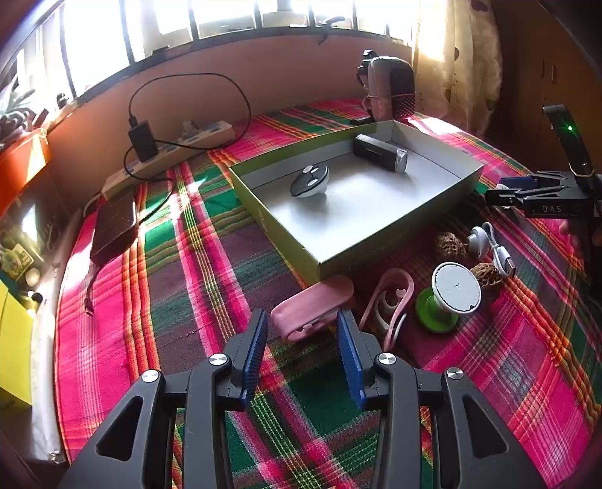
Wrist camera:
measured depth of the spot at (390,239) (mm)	148
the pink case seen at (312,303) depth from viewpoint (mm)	120
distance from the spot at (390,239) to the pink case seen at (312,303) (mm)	70
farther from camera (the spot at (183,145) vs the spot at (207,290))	spot at (183,145)
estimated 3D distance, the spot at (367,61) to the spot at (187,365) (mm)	469
